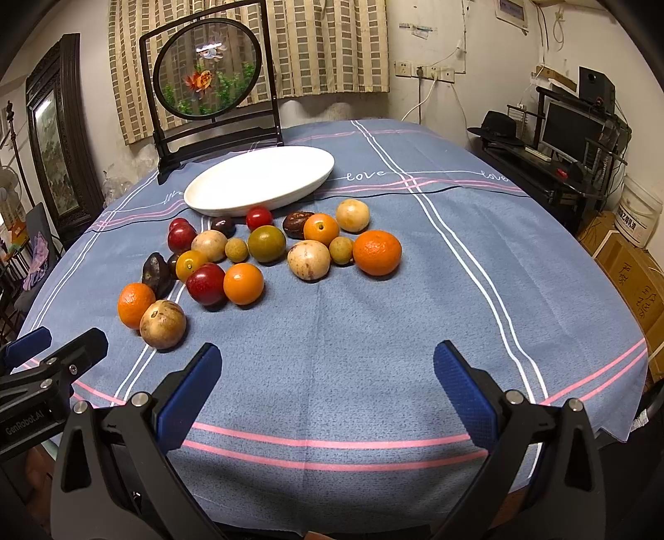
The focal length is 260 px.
Width of the beige round fruit located at x=310, y=256 please.
Answer: 3.9 cm
Nearer to camera: the shallow white oval ceramic dish located at x=275, y=177, or the beige round fruit located at x=310, y=256?
Answer: the beige round fruit
